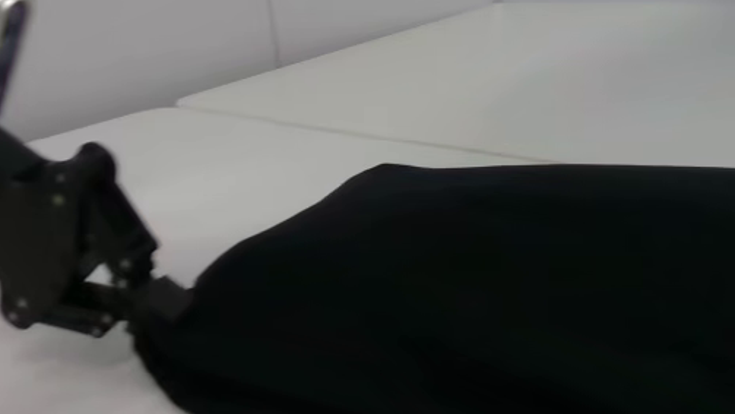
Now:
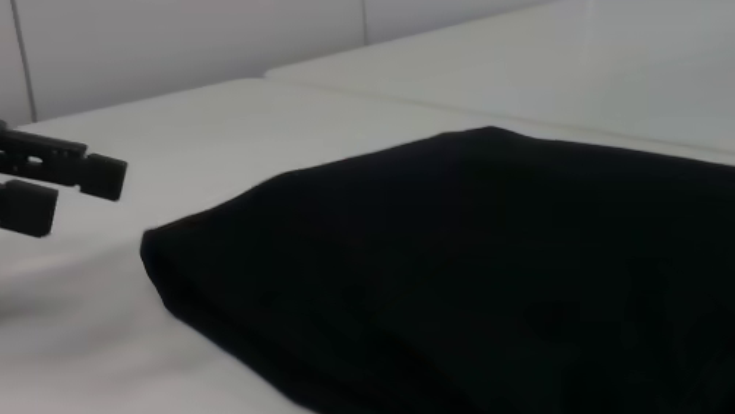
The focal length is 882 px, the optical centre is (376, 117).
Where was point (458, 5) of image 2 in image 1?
[368, 20]
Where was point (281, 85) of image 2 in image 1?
[189, 112]
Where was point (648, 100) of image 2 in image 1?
[532, 114]
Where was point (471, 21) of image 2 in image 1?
[382, 34]
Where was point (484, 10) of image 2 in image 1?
[394, 24]
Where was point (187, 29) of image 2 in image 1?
[95, 61]
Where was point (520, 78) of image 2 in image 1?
[419, 95]
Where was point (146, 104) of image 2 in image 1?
[54, 139]
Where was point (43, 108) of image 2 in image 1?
out of view
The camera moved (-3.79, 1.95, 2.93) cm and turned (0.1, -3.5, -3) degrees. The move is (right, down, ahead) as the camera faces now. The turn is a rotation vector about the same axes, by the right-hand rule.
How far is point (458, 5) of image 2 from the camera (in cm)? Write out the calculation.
Same point in image 1: (368, 20)
Lens distortion: small
With the camera's turn undone = (368, 20) rotated by (-0.1, 3.5, 3) degrees = (427, 23)
Parallax in x = 427 − 458 = -31 px
Pixels from centre = 427 − 376 = 51 px
Depth = (focal length × move right − pixels from centre × move ahead) / parallax = (882 × (-3.79) − 51 × 2.93) / (-31) = (-3342.78 − 149.43) / (-31) = -3492.21 / (-31) = 112.7 cm
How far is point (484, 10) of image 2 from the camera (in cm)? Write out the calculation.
Same point in image 1: (394, 24)
Lens distortion: small
With the camera's turn undone = (394, 24) rotated by (-0.1, 3.5, 3) degrees = (453, 28)
Parallax in x = 453 − 484 = -31 px
Pixels from centre = 453 − 376 = 77 px
Depth = (focal length × move right − pixels from centre × move ahead) / parallax = (882 × (-3.79) − 77 × 2.93) / (-31) = (-3342.78 − 225.61) / (-31) = -3568.39 / (-31) = 115.1 cm
